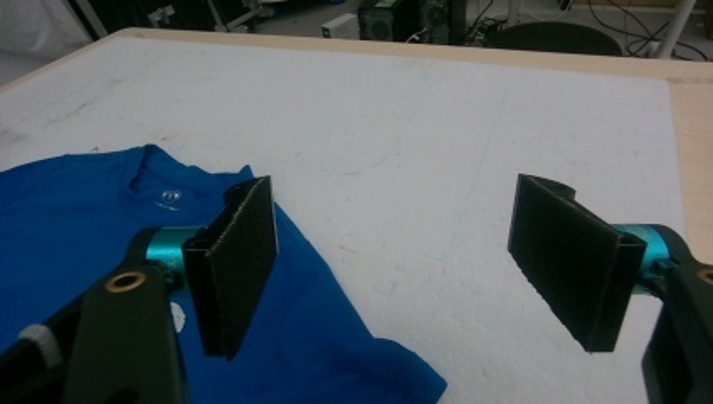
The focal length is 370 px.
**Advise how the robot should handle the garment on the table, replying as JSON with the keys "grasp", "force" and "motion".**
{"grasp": "pinch a fold or edge of the fabric between the fingers", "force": "gentle but firm enough to stop the cloth slipping", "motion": "lift slowly and avoid dragging or stretching it"}

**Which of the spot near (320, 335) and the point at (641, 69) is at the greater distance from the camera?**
the point at (641, 69)

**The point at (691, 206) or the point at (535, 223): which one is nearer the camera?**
the point at (535, 223)

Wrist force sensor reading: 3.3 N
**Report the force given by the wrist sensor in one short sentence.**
The wrist sensor reads 3.3 N.

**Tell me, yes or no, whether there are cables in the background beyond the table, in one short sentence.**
Yes, there are cables in the background beyond the table.

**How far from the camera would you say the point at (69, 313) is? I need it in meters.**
0.066 m

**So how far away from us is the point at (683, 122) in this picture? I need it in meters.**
0.272 m

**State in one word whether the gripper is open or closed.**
Open

